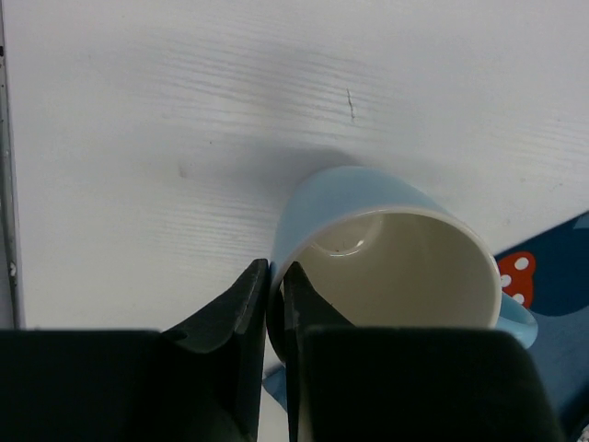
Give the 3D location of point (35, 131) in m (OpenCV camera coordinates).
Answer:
(-0.150, -0.056, 0.208)

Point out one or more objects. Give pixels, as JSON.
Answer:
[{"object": "mug", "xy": [368, 193]}]

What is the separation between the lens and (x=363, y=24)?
0.20m

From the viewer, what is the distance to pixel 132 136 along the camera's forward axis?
211mm

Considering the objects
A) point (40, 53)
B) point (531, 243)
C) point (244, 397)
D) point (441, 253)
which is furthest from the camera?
point (531, 243)

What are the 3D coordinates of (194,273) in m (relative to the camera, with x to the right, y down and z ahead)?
(-0.065, 0.032, 0.241)

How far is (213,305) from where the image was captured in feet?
0.32

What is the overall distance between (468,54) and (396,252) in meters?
0.12

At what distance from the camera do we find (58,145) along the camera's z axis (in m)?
0.21

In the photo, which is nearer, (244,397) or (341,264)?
(244,397)

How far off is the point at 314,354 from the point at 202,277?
0.21m

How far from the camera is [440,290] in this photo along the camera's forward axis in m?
0.16

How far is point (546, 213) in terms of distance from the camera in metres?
0.24

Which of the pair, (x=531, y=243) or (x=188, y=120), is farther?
(x=531, y=243)

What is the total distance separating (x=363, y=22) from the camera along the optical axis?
7.72 inches

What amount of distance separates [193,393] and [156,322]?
0.22 meters

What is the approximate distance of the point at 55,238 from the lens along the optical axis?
0.23 m

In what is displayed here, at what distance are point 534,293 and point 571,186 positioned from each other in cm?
7.8
